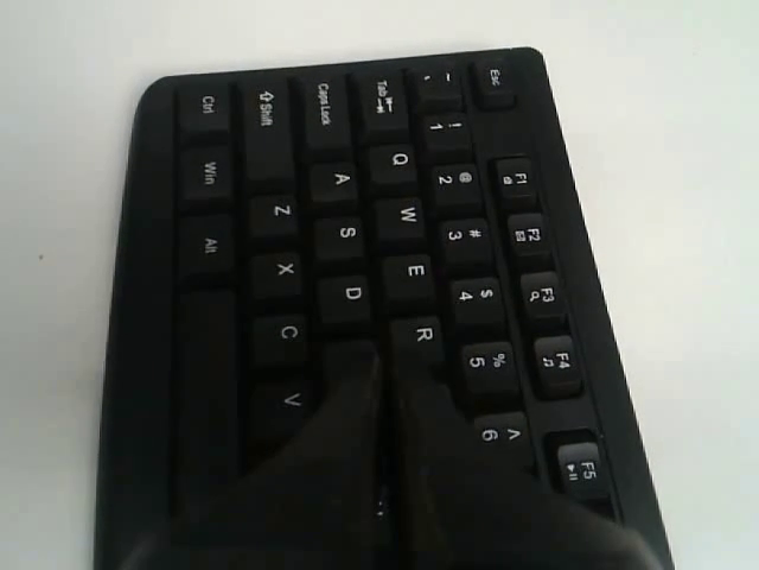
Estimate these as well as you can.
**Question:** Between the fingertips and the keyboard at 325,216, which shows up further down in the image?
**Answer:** The fingertips.

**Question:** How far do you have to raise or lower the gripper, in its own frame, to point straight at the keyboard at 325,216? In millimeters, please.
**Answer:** Up: 25 millimeters.

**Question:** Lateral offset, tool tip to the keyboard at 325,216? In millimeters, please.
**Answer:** Left: 17 millimeters.

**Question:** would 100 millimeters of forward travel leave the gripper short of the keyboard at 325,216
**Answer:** No.

